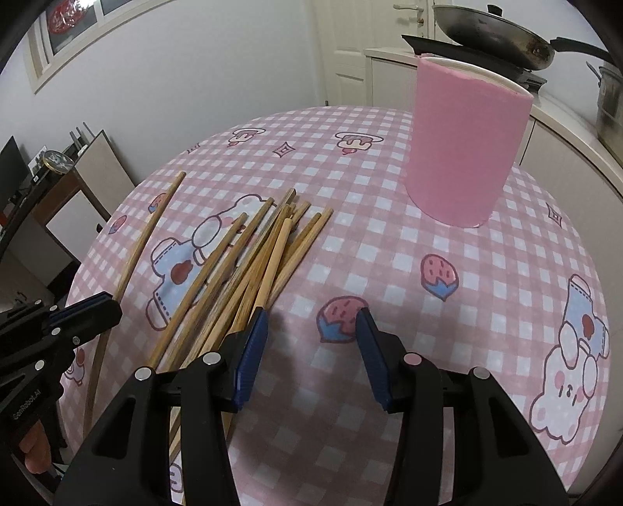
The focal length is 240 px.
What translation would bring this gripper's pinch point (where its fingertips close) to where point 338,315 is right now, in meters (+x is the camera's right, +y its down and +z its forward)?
(0.015, -0.002, 0.000)

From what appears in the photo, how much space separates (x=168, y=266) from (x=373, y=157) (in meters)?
0.206

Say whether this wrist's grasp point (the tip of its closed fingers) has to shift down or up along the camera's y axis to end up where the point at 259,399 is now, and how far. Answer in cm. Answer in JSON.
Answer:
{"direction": "down", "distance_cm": 3.9}

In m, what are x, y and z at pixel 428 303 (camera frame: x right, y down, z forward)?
(0.068, 0.028, 0.125)

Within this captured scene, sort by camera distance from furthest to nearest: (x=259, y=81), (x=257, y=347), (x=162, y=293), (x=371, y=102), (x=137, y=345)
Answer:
(x=259, y=81) > (x=371, y=102) > (x=162, y=293) > (x=137, y=345) > (x=257, y=347)

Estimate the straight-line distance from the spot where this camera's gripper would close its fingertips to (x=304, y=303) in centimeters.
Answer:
1.2

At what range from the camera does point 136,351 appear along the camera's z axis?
0.127 meters

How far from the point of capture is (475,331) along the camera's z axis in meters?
0.109

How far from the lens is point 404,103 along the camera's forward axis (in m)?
0.410

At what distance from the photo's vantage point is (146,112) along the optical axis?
37.56 inches

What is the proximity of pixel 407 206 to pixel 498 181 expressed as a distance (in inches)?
2.92

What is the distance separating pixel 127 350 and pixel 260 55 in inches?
62.16

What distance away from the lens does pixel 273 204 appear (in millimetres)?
191

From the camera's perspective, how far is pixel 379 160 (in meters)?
0.209

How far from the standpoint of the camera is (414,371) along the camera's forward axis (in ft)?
0.225

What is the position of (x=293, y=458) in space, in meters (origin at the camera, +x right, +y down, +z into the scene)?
(-0.008, 0.100, 0.086)

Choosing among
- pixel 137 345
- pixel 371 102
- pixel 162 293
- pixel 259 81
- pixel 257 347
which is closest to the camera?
pixel 257 347

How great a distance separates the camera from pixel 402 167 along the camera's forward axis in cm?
20.0

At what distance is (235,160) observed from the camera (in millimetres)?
246

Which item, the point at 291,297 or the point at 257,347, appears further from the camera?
the point at 291,297

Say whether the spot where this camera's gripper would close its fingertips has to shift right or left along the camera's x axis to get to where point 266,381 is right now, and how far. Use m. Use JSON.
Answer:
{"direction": "left", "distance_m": 0.024}

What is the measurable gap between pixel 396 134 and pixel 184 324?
10.75 inches

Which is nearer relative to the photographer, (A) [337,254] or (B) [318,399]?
(B) [318,399]

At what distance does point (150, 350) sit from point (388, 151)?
0.265 m

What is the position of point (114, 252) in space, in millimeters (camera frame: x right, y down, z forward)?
(-205, -2, 191)

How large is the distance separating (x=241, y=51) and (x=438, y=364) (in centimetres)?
159.2
